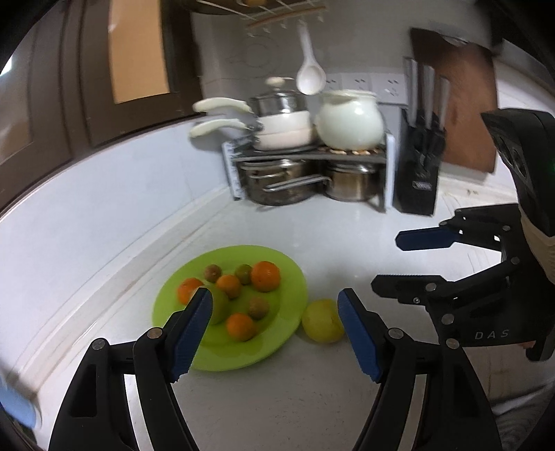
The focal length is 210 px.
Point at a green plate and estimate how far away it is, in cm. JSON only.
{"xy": [218, 352], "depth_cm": 20.6}
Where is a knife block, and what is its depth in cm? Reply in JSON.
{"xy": [415, 185], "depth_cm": 37.6}
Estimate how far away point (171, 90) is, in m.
0.41
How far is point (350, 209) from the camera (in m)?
0.47
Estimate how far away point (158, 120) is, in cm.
40.0
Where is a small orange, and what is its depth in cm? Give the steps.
Position in the image: (264, 276)
Edge pixels: (265, 261), (265, 292)
Span in pixels = 292 - 261 = 31 px
True span: about 4.1 cm
Distance = focal length * true span / span in pixels = 210 * 4.1 / 31 = 27.8 cm
